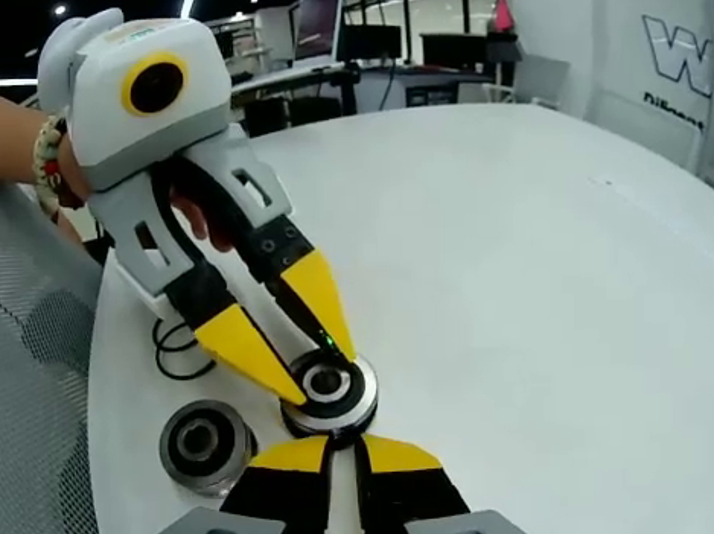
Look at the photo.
From this vantage point, how far off is the spot at pixel 171,362?
a) 10.1 centimetres
b) 15.6 centimetres
b
Give me the range from the camera to the spot at pixel 134,496.
a) 5.3 centimetres
b) 15.8 centimetres
c) 9.2 centimetres
c
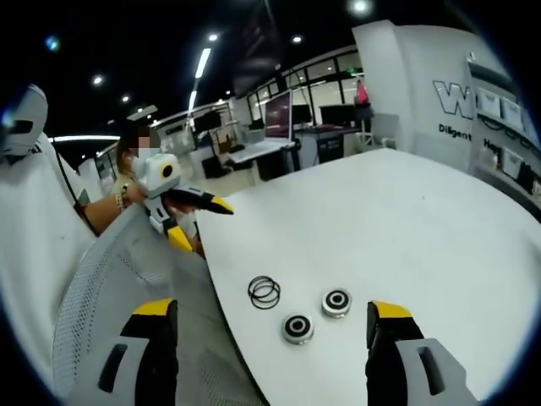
From this vantage point, how far off is the spot at pixel 360,321?
a) 40.4 centimetres
b) 59.8 centimetres
c) 18.4 centimetres
d) 27.3 centimetres
c
Give me the range from the camera to the spot at pixel 403,105.
a) 81.0 centimetres
b) 142.2 centimetres
b
